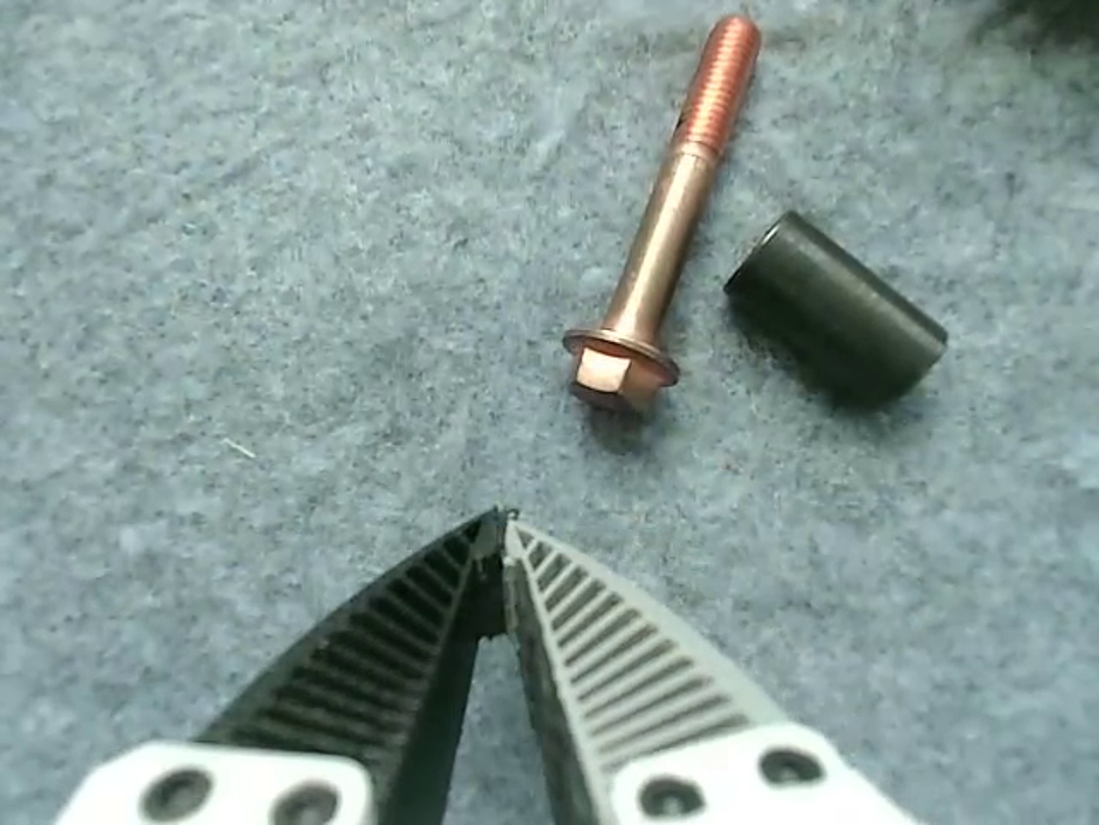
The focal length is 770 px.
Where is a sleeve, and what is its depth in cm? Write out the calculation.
Position in the image: (837, 310)
Edge pixels: (750, 253), (916, 384)
Size in pixels = sqrt((916 - 750)**2 + (384 - 253)**2) = 211 px
Physical size ~ 3.4 cm
Depth = focal length * physical size / size in pixels = 770 * 3.4 / 211 = 12.4 cm
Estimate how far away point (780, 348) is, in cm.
14.1
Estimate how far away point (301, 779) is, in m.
0.07
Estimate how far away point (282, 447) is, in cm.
14.1
